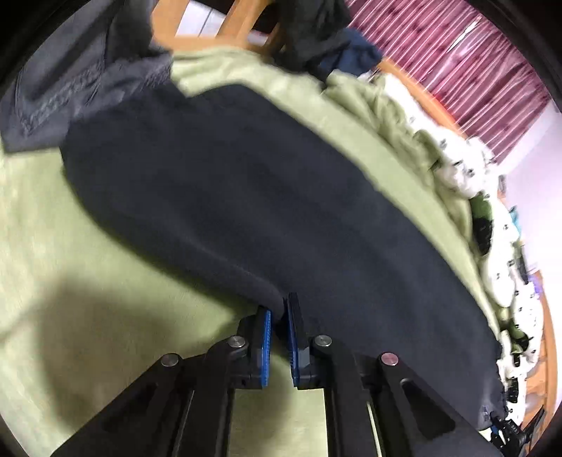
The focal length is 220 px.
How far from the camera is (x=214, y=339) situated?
10.4cm

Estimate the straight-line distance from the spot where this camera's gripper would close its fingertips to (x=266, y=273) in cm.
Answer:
1.8

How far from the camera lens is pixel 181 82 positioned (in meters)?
0.225

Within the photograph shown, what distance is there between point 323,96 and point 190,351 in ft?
2.134

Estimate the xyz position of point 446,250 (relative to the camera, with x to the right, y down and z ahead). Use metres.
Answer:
(0.368, 0.014, 0.364)

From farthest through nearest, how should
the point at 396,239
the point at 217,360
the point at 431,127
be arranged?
the point at 431,127, the point at 396,239, the point at 217,360

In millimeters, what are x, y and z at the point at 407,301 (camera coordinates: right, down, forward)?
(131, 58, 185)

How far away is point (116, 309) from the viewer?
0.279 ft

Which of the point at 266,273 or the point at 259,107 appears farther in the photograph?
the point at 259,107

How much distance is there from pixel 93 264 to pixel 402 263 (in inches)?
10.91

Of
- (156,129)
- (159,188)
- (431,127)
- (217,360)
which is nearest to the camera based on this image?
(217,360)

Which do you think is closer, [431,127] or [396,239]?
[396,239]

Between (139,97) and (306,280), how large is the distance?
9.68 inches

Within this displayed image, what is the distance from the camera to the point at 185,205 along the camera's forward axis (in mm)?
129

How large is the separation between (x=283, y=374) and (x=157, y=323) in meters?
0.075

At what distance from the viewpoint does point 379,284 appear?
0.177 m

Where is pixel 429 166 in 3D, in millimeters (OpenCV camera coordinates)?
(459, -233, 502)

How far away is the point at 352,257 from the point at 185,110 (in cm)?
22.0

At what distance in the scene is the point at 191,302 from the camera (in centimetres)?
10.9

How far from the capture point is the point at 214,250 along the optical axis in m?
0.125

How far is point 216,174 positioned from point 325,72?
0.692 metres

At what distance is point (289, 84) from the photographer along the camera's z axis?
415 millimetres

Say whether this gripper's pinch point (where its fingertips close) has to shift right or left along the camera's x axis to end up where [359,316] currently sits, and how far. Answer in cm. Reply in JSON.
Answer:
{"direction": "right", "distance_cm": 6.2}

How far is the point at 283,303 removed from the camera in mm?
117

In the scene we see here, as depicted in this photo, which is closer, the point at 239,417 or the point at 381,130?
the point at 239,417

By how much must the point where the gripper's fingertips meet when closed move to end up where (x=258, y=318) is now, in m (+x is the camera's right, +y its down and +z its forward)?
(-0.009, 0.001, -0.031)

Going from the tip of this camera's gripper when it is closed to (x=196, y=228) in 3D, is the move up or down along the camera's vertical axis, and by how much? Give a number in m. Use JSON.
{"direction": "up", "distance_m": 0.044}
